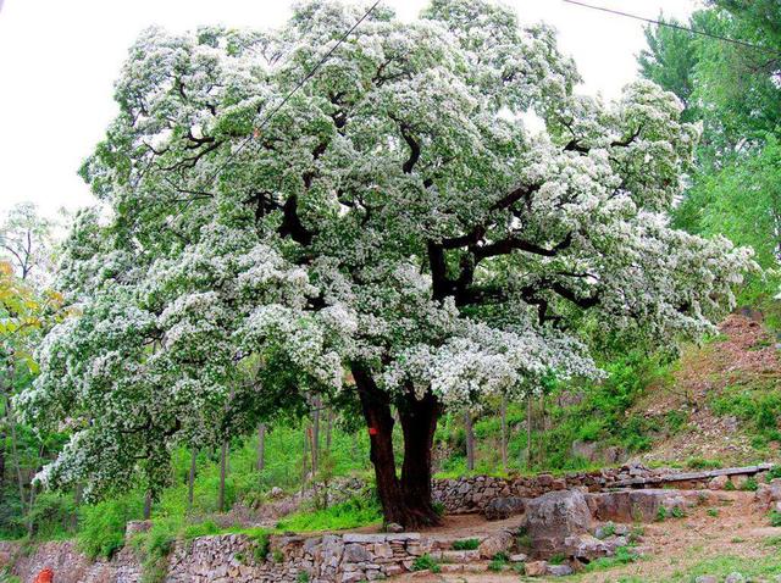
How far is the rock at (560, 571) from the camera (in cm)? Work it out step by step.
Endpoints: (548, 571), (573, 570)
Physical size ≈ 33.1 cm
Size in pixels = √((573 - 548)² + (571 - 570)²) = 25 px
Focal length ≈ 730 px
Depth = focal length · physical size / size in pixels = 730 · 33.1 / 25 = 966.5 cm
